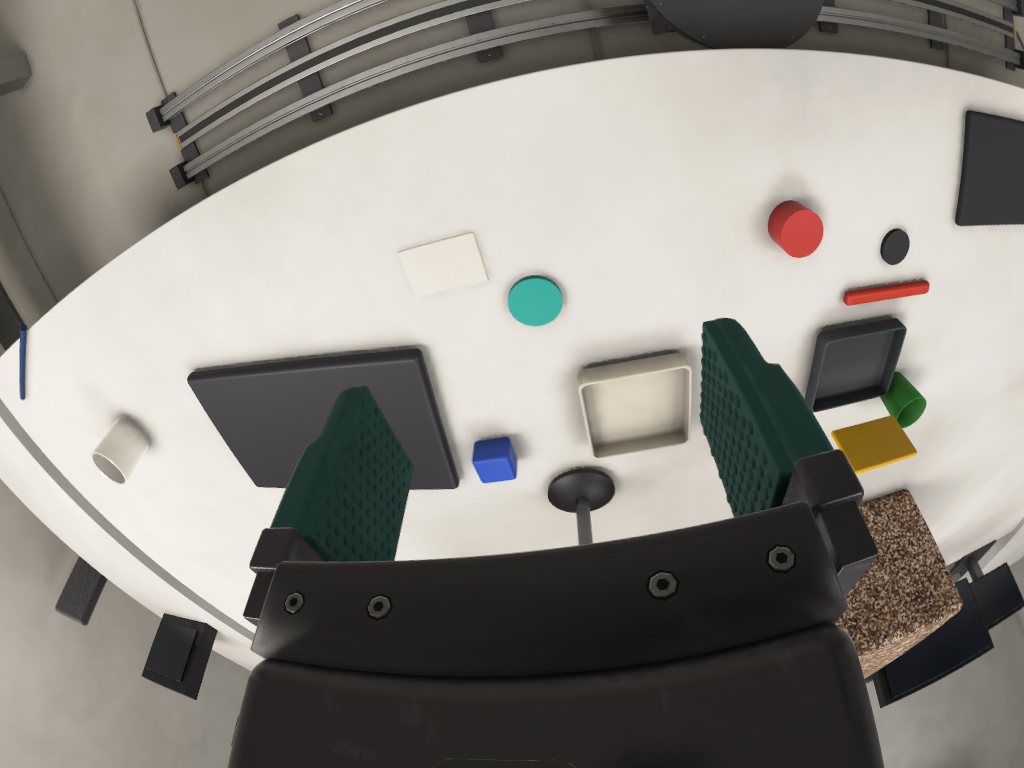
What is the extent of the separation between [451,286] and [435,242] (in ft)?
0.165

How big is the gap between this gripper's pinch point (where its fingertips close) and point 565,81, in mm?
325

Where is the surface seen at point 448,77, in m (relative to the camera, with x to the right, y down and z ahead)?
(-0.151, -0.728, 0.898)

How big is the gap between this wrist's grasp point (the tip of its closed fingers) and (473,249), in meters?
0.325

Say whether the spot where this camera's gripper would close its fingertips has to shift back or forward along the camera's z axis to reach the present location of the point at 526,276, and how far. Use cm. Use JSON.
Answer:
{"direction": "forward", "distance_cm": 31.3}

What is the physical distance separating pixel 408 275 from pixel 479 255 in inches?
3.01

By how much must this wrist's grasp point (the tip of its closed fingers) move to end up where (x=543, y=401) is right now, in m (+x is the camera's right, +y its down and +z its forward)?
(0.030, 0.015, 0.418)

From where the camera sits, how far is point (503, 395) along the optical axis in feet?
1.788

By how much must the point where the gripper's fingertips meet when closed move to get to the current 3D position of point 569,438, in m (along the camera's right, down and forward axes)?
(0.067, 0.066, 0.459)

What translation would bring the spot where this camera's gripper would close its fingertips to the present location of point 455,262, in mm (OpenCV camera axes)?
(-64, -126, 301)

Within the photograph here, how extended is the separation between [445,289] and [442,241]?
0.174 ft

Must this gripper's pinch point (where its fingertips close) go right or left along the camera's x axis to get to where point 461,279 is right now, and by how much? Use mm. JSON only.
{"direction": "left", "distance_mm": 59}

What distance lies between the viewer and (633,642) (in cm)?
5.1

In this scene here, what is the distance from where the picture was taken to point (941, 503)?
741mm

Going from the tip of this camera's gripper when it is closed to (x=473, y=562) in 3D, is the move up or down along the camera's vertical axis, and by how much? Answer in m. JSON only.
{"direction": "down", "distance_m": 0.022}

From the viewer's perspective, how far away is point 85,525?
102.1cm

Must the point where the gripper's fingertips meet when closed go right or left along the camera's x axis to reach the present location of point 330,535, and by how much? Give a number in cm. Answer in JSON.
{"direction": "left", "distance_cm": 5.0}

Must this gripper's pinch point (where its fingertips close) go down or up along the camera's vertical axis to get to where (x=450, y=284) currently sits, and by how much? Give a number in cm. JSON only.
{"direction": "up", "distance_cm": 10.7}

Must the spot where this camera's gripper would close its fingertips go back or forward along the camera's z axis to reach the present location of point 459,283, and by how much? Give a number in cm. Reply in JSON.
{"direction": "forward", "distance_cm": 31.6}

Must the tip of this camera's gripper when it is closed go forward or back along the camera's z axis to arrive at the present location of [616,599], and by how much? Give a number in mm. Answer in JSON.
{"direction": "back", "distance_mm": 75}
